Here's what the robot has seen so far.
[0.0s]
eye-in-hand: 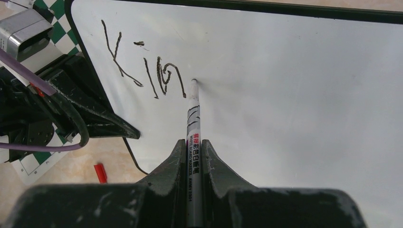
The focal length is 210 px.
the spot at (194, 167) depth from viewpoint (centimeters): 10.1
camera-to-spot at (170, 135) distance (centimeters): 26.1
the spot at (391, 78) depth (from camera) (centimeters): 14.6
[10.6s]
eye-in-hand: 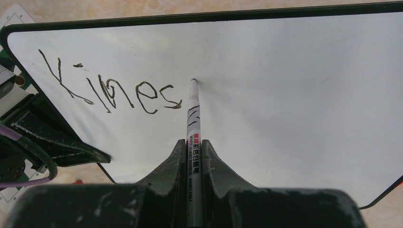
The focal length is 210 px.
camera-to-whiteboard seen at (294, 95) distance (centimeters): 18.5
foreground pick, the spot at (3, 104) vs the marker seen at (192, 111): marker seen at (192, 111)
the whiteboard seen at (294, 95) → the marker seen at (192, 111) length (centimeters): 9.8
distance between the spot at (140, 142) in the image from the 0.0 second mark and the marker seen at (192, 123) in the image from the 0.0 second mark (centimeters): 17.4
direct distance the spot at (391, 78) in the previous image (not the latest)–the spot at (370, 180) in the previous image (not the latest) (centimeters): 13.8
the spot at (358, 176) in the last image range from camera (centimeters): 25.6
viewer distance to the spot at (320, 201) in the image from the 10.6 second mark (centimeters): 3.3
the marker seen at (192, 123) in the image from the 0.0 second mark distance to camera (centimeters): 14.0
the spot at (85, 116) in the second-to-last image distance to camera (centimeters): 25.6
